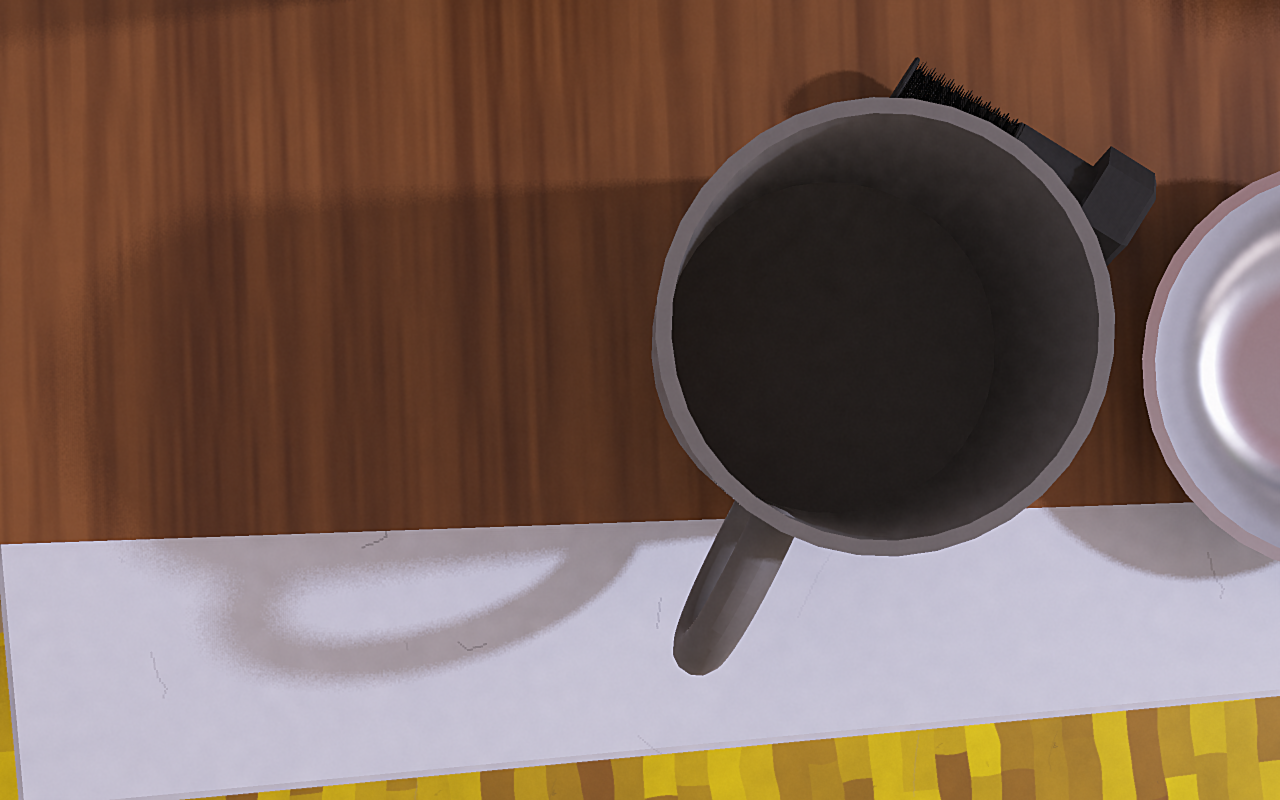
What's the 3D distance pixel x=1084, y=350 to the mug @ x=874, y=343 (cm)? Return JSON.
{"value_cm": 9.3}
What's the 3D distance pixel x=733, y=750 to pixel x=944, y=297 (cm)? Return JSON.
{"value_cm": 82.0}
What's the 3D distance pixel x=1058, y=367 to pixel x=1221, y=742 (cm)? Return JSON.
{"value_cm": 93.2}
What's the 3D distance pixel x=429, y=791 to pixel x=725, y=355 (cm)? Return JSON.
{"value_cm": 84.1}
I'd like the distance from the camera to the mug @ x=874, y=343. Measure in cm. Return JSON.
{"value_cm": 43.2}
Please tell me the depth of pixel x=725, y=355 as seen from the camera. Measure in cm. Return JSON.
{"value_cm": 43.2}
